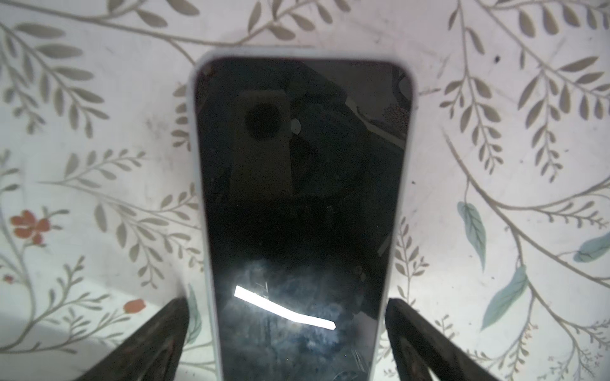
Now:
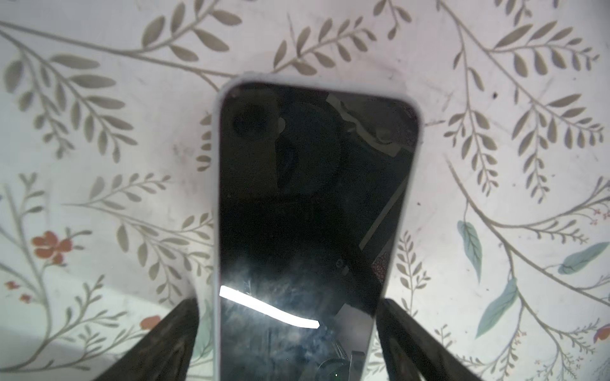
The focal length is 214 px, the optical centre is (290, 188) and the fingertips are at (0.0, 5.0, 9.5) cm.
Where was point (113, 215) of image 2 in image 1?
[89, 194]
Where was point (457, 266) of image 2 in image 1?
[458, 252]
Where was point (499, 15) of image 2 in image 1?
out of view
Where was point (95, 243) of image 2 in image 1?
[73, 222]
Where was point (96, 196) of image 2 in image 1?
[70, 174]
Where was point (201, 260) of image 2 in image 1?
[182, 242]
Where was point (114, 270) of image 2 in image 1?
[93, 252]
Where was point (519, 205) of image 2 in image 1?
[527, 185]
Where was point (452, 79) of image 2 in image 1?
[447, 41]
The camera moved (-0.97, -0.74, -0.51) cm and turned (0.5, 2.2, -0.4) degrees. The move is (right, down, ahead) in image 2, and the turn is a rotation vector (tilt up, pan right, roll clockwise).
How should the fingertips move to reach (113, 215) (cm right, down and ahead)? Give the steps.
Match in image 1: (89, 194)
Lens distortion: small
Corrected for the turn = (89, 194) rotated by (-0.5, -2.2, 0.4) degrees = (73, 195)
Disparity in x = 73 - 113 = -40 px
Pixels from centre = 73 - 290 = -217 px
Depth = (focal length * move right - pixels from centre * move ahead) / disparity = (214 * (-0.97) - (-217) * (-0.51)) / (-40) = (-207.58 - 110.67) / (-40) = -318.25 / (-40) = 8.0 cm
Right of the camera = (x - centre x) * depth / focal length = (113 - 290) * 8.0 / 214 = -6.6 cm
Down from the camera = (y - centre y) * depth / focal length = (215 - 188) * 8.0 / 214 = 1.0 cm
Offset = (right, down, depth) - fingertips = (-6.6, 1.0, 8.0) - (0.0, 5.0, 9.5) = (-6.6, -4.0, -1.5) cm
Would closing now pinch that exact spot? no
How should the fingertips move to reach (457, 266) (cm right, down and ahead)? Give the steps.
Match in image 1: (458, 252)
Lens distortion: small
Corrected for the turn = (458, 252) rotated by (-0.5, -2.2, 0.4) degrees = (445, 253)
Disparity in y = 253 - 266 = -13 px
Pixels from centre = 253 - 188 = 65 px
Depth = (focal length * move down - pixels from centre * move ahead) / disparity = (214 * (-0.74) - 65 * (-0.51)) / (-13) = (-158.36 - (-33.15)) / (-13) = -125.21 / (-13) = 9.6 cm
Right of the camera ≈ 7.5 cm
Down from the camera ≈ 3.3 cm
Offset = (right, down, depth) - fingertips = (7.5, 3.3, 9.6) - (0.0, 5.0, 9.5) = (7.5, -1.7, 0.1) cm
Would closing now pinch that exact spot? no
